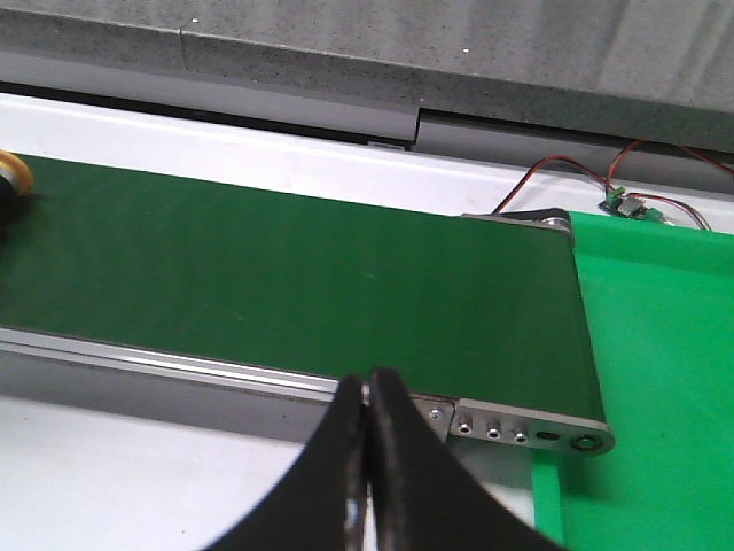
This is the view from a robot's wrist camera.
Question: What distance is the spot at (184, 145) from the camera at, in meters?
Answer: 0.550 m

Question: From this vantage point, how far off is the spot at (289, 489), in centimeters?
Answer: 7.3 cm

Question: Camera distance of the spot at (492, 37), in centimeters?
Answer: 56.0 cm

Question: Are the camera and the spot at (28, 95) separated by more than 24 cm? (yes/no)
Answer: yes

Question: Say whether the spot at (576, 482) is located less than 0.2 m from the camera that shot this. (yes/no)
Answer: no

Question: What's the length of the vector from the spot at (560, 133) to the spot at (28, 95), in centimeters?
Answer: 54.4 cm

